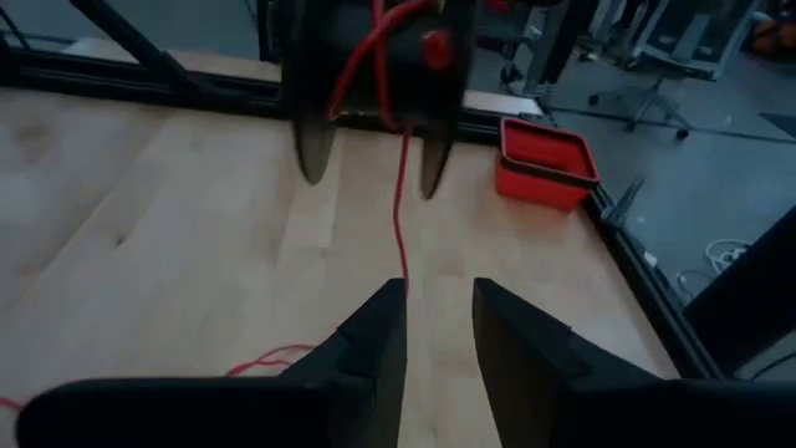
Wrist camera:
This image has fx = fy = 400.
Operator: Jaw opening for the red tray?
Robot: Approx. 0.117 metres.
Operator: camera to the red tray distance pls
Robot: Approx. 0.447 metres.
